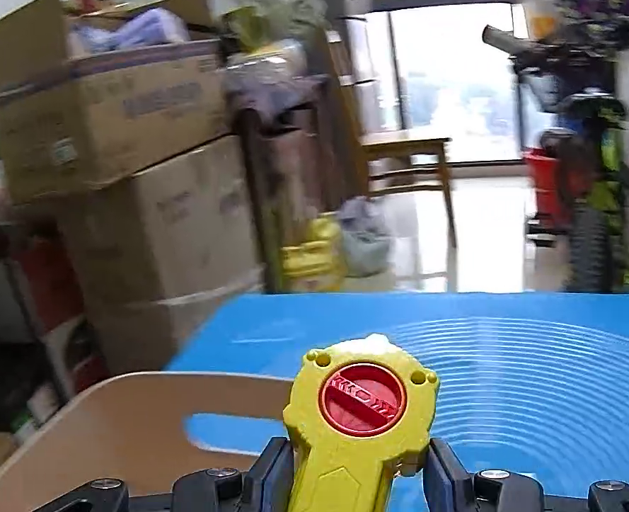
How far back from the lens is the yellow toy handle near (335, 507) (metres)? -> 0.105 meters.
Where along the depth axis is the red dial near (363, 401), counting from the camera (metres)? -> 0.126 meters.
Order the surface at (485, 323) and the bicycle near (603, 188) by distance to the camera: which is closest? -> The surface at (485, 323).
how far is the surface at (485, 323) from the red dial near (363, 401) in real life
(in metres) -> 0.464 meters.
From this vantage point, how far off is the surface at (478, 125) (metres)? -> 3.030 meters.
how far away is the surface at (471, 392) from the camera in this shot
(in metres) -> 0.446 meters.
